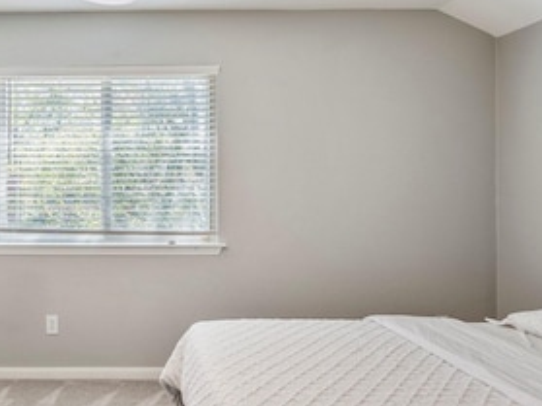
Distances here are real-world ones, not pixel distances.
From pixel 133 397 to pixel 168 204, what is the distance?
1206mm

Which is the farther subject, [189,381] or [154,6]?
[154,6]

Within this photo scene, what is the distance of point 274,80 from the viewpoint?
380 centimetres

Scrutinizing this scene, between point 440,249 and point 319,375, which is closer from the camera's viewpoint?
point 319,375

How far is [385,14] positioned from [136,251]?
224 centimetres

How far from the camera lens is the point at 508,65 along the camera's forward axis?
13.2 feet

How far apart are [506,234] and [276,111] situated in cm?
163

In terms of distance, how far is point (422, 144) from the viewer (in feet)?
13.2

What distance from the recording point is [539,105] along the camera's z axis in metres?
3.75

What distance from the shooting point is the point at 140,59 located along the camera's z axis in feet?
11.8

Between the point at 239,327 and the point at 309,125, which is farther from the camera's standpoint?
the point at 309,125

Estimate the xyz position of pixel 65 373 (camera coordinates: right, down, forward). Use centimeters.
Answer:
(-134, 112, 354)

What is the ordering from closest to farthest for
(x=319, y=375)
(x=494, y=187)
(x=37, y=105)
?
(x=319, y=375) < (x=37, y=105) < (x=494, y=187)

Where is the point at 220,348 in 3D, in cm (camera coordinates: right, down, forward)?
(-23, 62, 249)

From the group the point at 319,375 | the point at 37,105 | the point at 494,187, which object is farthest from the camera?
the point at 494,187

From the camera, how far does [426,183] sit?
13.2 feet

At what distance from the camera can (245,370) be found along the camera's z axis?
7.27 ft

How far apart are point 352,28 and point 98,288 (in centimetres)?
238

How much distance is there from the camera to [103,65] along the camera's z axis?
3.53 m

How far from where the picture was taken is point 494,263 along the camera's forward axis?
4.16 meters

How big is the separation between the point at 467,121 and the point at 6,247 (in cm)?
310

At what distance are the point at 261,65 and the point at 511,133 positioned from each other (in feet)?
5.24

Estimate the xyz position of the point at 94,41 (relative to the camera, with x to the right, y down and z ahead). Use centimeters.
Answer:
(-115, -106, 352)
